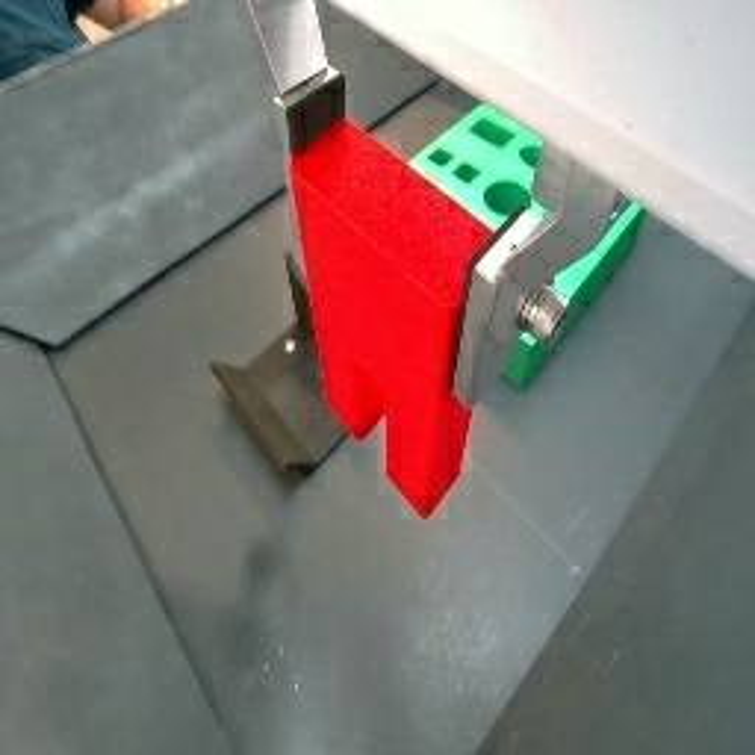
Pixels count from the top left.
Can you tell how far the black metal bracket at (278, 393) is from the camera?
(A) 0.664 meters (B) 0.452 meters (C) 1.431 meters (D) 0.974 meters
(B) 0.452 meters
